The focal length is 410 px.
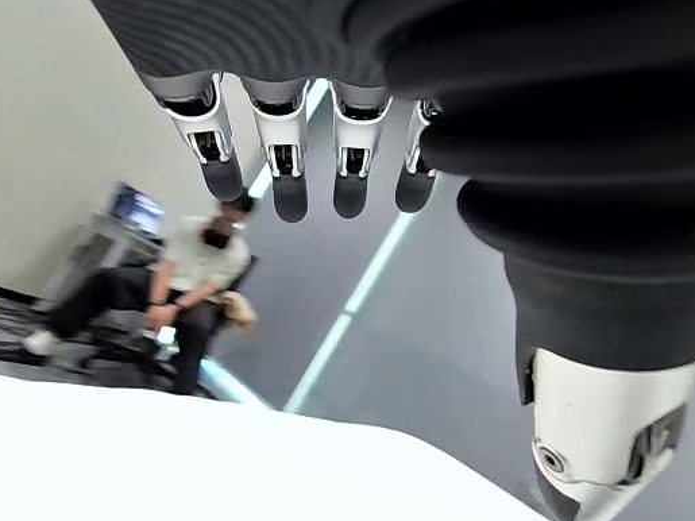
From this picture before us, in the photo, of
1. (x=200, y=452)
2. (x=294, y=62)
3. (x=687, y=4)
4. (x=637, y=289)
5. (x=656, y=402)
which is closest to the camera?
(x=687, y=4)

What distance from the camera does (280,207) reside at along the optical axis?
18.4 centimetres

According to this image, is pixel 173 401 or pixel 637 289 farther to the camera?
pixel 173 401

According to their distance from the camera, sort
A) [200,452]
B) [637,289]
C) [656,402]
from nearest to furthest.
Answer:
[637,289], [656,402], [200,452]

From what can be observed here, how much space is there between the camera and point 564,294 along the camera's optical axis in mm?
120

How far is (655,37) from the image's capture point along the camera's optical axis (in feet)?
0.137

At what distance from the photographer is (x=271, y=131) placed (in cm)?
14.4

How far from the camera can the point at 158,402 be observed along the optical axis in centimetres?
37.2

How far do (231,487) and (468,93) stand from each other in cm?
33.3

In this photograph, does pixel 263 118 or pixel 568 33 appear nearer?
pixel 568 33

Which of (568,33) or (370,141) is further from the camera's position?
(370,141)

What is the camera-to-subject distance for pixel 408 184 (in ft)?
0.516

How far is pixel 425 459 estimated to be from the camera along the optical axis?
70.8cm

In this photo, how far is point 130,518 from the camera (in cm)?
22.8

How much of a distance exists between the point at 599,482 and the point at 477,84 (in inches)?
7.92

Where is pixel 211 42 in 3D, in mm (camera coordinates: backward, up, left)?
(-66, 34, 21)

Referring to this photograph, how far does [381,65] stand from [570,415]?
160mm

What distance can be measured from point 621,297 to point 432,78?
0.092m

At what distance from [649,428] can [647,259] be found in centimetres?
13.4

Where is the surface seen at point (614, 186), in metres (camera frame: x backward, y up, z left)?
(-0.060, 0.011, -0.040)

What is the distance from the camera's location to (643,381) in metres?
0.135

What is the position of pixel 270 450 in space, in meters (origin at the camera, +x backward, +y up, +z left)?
(-0.407, -0.188, 0.076)

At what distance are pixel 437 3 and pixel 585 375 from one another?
145 mm
